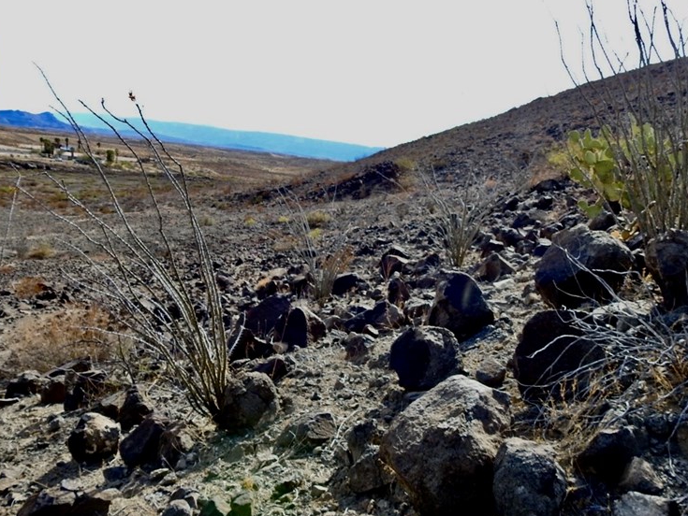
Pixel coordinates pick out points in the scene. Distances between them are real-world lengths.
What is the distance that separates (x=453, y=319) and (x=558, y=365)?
2.82 feet

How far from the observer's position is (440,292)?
10.7 feet

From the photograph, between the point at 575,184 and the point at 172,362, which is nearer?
the point at 172,362

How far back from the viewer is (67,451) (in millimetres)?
2898

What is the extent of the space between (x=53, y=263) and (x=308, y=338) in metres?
7.03

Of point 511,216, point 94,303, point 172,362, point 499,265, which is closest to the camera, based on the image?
point 172,362

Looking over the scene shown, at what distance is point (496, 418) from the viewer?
193 cm

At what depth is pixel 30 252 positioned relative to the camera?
10703mm

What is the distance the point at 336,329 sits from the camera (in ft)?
13.0

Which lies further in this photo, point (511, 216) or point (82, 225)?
point (82, 225)

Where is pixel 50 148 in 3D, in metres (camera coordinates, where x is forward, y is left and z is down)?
(41.67, 18.34, -6.90)

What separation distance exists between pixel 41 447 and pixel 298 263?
14.9ft

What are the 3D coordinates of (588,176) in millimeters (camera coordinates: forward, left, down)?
(4526, -1735, -582)

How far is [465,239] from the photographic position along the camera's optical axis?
205 inches

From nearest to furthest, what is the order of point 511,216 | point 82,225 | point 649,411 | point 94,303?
point 649,411
point 94,303
point 511,216
point 82,225

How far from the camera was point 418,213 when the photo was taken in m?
9.78

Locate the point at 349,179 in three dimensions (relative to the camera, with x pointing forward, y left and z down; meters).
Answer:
(19.13, -0.18, -2.30)

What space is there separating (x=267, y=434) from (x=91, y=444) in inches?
28.6

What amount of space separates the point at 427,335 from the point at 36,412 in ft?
7.12

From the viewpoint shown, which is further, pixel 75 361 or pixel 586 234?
pixel 75 361

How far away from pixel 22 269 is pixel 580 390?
28.8 feet

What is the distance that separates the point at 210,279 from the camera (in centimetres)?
286

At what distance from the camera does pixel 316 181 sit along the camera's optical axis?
70.6 feet
